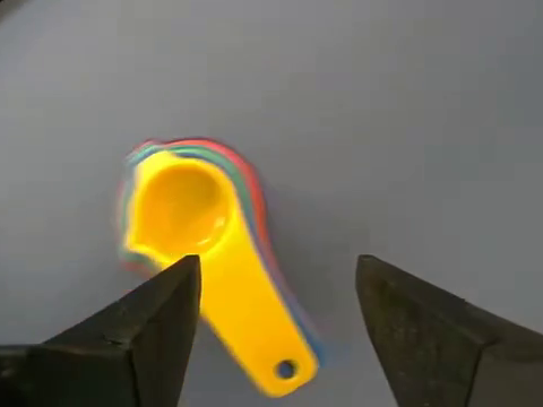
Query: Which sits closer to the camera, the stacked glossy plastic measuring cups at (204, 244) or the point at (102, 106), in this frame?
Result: the stacked glossy plastic measuring cups at (204, 244)
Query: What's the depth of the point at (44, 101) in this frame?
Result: roughly 10.7 inches
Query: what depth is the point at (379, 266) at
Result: roughly 3.9 inches
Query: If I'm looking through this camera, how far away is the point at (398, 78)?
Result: roughly 10.1 inches
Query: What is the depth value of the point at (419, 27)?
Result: roughly 10.4 inches
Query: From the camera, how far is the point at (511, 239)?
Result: roughly 9.2 inches
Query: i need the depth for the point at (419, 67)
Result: roughly 10.2 inches
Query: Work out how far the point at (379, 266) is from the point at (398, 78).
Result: roughly 7.8 inches
